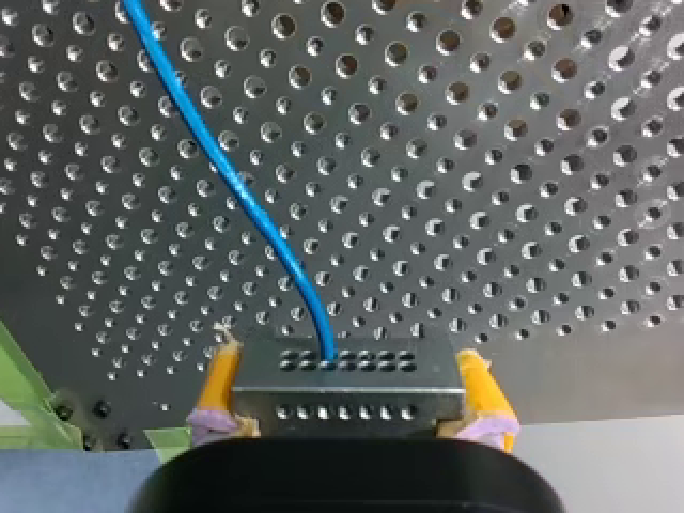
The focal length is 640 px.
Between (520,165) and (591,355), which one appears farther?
(591,355)

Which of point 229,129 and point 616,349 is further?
point 616,349

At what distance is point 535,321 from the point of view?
31.7cm

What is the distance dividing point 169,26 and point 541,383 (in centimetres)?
24.9

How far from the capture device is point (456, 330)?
328 mm

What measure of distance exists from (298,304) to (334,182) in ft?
0.25

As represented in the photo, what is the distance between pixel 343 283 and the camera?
320mm

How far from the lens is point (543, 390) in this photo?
0.34 meters

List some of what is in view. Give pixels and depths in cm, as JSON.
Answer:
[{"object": "perforated metal table", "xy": [578, 214], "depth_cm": 27.9}]

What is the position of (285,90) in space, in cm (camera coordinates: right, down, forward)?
(-2.3, -6.8, 26.6)

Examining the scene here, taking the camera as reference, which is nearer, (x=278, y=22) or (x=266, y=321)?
(x=278, y=22)

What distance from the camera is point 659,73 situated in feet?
0.79

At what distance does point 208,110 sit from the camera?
0.28 metres

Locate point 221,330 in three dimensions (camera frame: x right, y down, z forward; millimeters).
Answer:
(-66, 40, 351)

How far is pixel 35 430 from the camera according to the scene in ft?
1.46

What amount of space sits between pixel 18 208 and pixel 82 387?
0.426 feet

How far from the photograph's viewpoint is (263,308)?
338mm

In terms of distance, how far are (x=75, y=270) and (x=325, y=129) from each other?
0.533 feet
